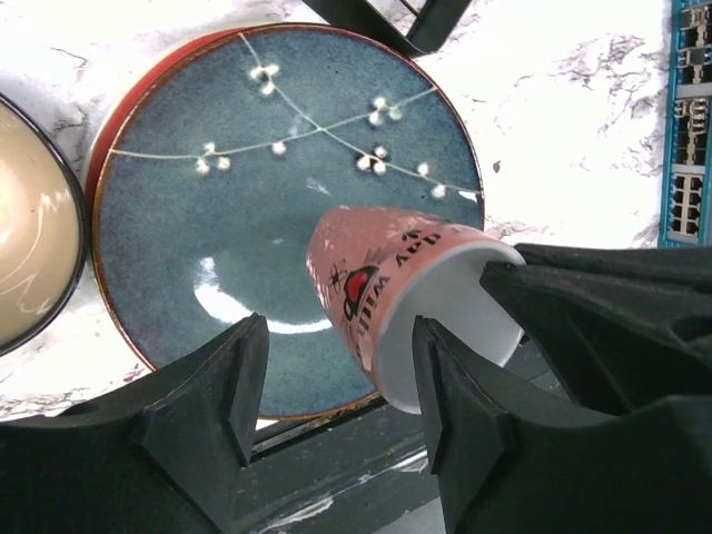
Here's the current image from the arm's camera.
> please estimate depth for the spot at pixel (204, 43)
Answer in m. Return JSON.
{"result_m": 0.190}
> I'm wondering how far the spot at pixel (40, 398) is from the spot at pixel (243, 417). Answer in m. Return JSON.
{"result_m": 0.211}
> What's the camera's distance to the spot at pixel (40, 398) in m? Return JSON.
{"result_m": 0.253}
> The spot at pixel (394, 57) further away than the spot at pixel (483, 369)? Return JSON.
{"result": true}
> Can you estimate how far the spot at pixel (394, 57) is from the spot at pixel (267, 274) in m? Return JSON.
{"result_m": 0.133}
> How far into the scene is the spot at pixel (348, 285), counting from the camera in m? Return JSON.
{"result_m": 0.153}
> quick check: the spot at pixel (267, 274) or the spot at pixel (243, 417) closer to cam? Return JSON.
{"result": "spot at pixel (243, 417)"}
